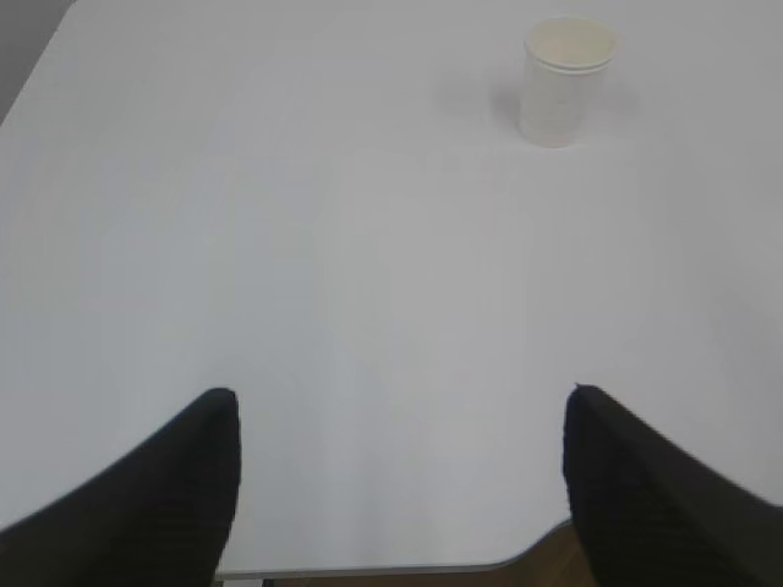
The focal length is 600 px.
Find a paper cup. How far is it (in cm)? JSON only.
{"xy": [569, 48], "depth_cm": 48.5}
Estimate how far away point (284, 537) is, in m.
0.333
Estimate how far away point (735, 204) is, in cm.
49.2
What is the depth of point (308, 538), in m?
0.332
